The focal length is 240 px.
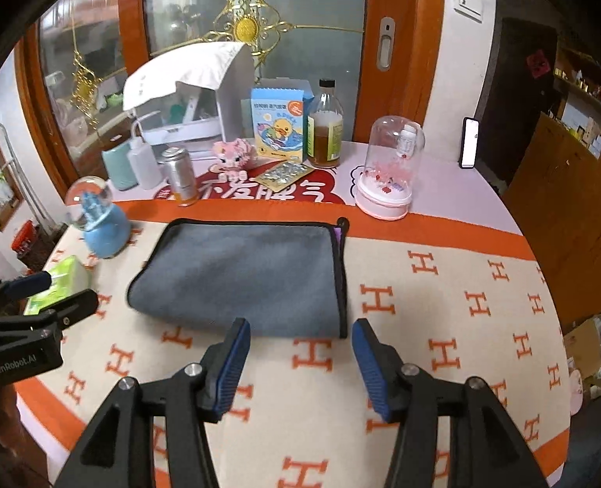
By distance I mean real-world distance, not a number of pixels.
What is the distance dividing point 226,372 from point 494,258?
0.480 metres

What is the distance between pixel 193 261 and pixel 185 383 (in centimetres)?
28.6

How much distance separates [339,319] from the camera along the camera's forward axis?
9.90 inches

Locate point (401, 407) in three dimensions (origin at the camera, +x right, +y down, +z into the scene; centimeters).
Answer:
(3.3, 5.3, 5.9)

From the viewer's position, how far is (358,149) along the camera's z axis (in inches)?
23.08

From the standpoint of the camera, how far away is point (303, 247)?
0.342 metres

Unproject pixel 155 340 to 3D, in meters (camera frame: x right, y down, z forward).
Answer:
(-0.193, 0.124, 0.254)

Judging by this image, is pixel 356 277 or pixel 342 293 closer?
pixel 342 293

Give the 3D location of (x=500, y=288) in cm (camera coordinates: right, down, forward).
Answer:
(34.9, 6.9, 30.4)

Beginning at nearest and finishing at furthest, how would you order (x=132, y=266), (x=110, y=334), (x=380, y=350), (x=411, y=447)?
1. (x=411, y=447)
2. (x=380, y=350)
3. (x=110, y=334)
4. (x=132, y=266)

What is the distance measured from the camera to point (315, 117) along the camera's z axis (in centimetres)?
42.7

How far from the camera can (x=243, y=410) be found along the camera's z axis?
0.208 m

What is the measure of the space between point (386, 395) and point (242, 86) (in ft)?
2.076

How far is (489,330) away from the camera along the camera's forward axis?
25.7cm

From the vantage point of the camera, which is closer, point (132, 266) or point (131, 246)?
point (132, 266)

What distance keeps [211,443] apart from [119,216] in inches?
15.35

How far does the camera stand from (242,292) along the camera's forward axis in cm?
28.9

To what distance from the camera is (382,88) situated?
0.510 metres

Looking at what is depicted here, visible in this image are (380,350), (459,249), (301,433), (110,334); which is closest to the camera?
(380,350)

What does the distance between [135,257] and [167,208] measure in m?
0.126

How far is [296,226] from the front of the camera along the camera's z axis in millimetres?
372

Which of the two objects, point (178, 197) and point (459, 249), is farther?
point (178, 197)

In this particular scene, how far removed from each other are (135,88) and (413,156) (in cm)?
61.6
